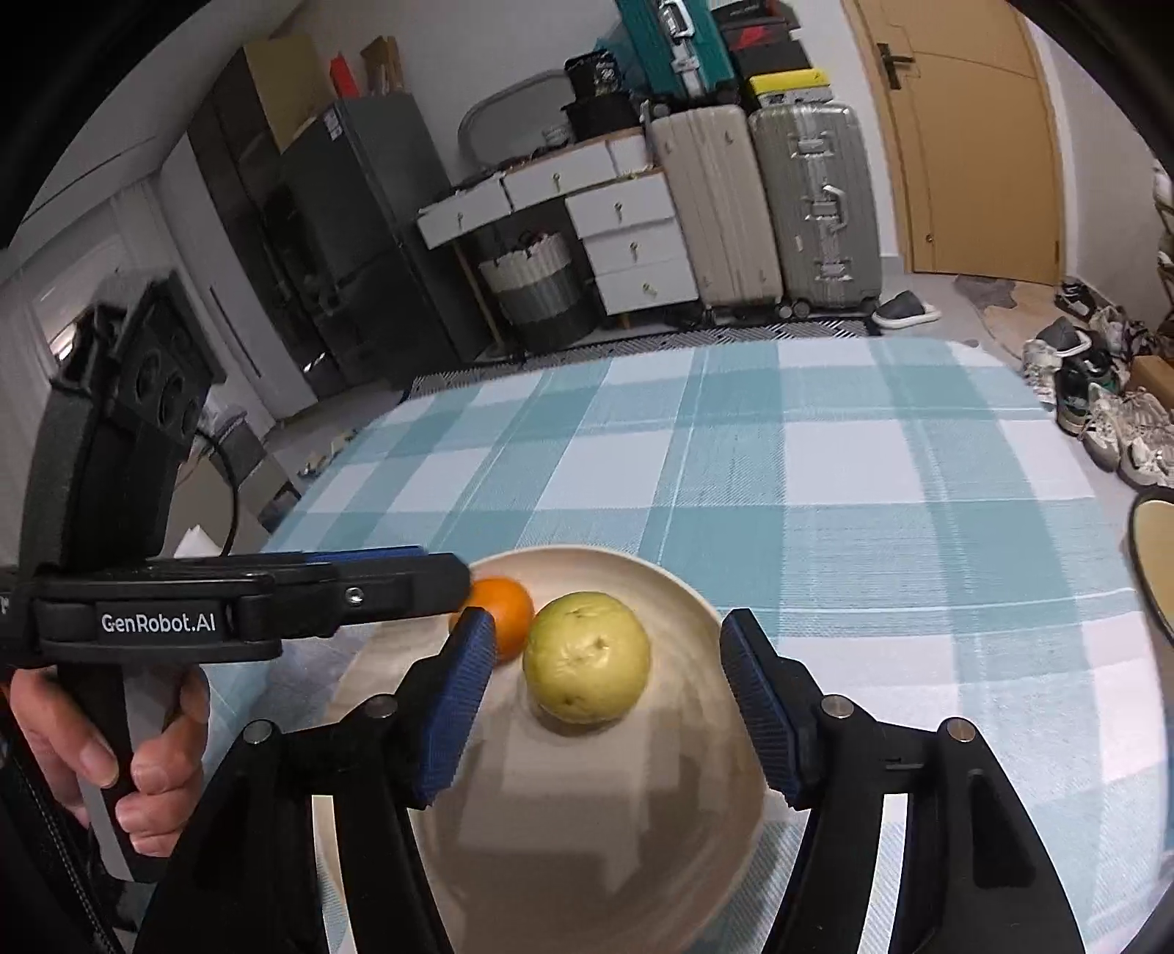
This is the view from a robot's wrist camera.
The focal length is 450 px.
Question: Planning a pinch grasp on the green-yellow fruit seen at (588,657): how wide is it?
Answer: Best guess: 4.4 centimeters.

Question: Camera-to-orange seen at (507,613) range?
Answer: Roughly 18.1 centimeters.

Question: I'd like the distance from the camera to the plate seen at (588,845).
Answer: Roughly 12.8 centimeters.

